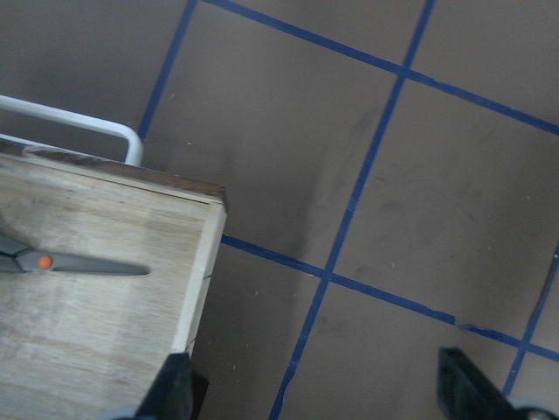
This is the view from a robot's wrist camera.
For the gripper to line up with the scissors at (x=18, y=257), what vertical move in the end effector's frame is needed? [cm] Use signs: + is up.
0.3
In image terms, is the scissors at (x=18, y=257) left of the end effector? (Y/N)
Y
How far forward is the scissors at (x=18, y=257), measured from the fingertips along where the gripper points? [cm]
16.5
